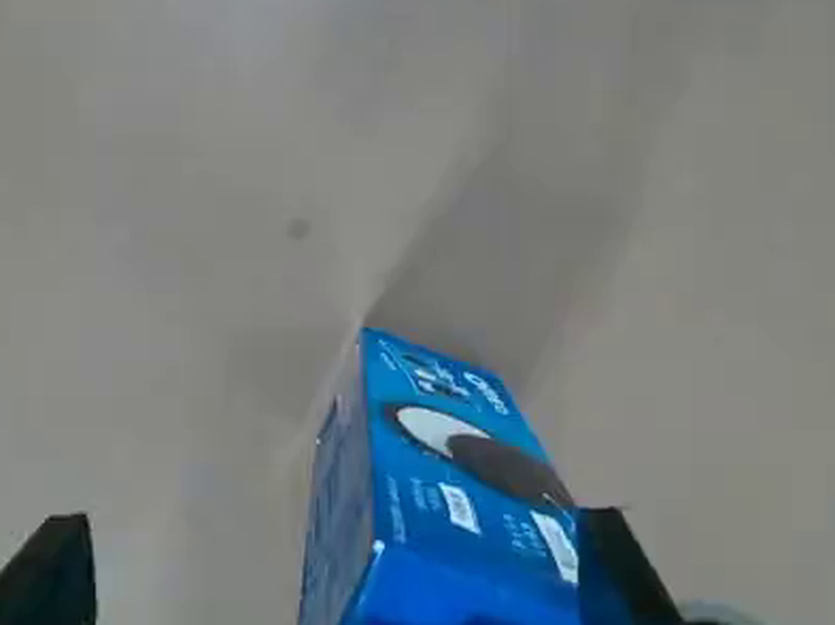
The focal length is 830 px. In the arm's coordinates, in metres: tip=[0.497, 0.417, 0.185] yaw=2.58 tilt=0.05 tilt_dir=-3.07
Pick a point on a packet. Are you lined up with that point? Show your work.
Packet: pixel (447, 555)
Going straight down, the gripper lands at: (348, 328)
Offset right in the image ~ 0.021 m
Offset up in the image ~ -0.011 m
Image right, in the arm's axes = (cos(yaw), sin(yaw)) = (cos(2.58), sin(2.58)) = (-0.846, 0.533)
Image up, in the arm's axes = (-sin(yaw), cos(yaw)) = (-0.533, -0.846)
Move = offset right * image right + offset up * image up = 0.021 * (-0.846, 0.533) + (-0.011) * (-0.533, -0.846) = (-0.012, 0.020) m
Target = tip + move = (0.497, 0.417) + (-0.012, 0.020) = (0.485, 0.437) m
Distance to move = sqrt((-0.012)**2 + 0.020**2) = 0.023 m
Lined up (within 0.02 m)? 0.023 >= 0.02, so no
